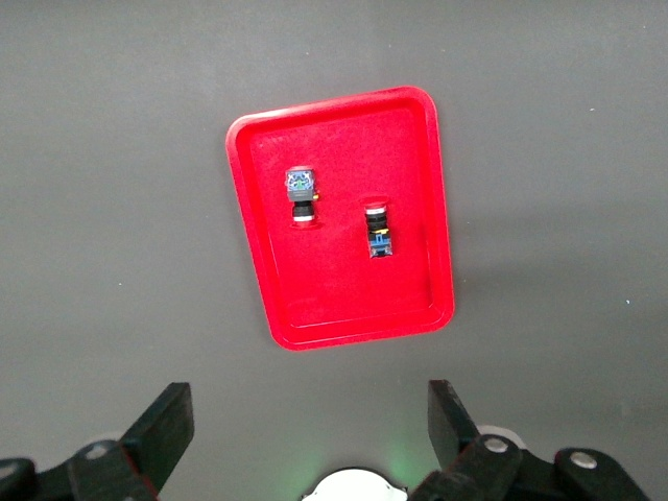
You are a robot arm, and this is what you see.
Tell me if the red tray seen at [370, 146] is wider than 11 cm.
yep
